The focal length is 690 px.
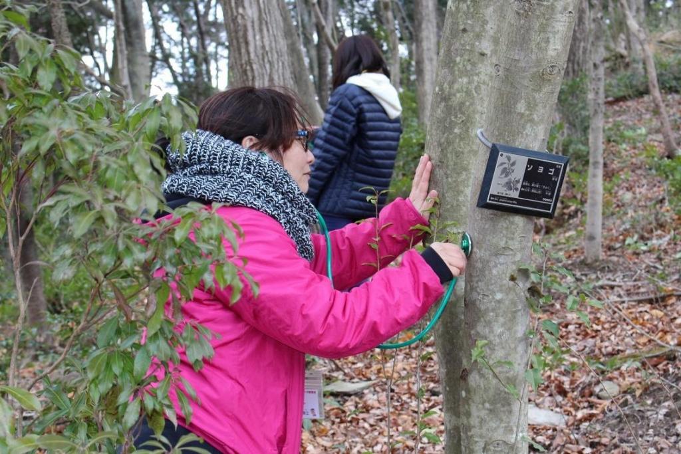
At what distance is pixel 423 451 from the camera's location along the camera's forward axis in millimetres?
3756

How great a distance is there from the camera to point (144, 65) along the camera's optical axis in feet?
33.8

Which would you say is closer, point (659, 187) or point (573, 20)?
point (573, 20)

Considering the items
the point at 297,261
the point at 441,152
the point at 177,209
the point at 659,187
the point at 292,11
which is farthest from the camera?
the point at 292,11

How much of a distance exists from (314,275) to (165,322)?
52cm

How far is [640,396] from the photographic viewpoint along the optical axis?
12.4ft

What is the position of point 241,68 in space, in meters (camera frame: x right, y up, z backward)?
(-0.86, 1.38, -6.00)

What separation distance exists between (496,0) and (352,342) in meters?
1.41

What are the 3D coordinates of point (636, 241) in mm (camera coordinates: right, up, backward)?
(2897, -143, -6715)

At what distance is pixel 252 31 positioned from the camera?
595cm

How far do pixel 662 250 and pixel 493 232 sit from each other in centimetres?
477

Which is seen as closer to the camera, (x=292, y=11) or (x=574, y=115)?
(x=574, y=115)

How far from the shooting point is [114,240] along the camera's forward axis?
1.38m

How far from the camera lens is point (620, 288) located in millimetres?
5539

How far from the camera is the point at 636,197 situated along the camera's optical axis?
8047mm

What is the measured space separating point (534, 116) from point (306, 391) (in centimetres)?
137

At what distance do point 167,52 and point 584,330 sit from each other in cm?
2372

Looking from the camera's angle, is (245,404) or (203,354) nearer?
(203,354)

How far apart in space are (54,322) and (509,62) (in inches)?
203

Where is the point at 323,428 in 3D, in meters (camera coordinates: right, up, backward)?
(-0.11, -1.27, -4.32)

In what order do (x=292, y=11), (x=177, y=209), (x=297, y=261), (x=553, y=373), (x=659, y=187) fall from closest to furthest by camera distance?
(x=177, y=209)
(x=297, y=261)
(x=553, y=373)
(x=659, y=187)
(x=292, y=11)

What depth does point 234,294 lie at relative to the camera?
1409 mm

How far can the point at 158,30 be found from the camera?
24656 mm
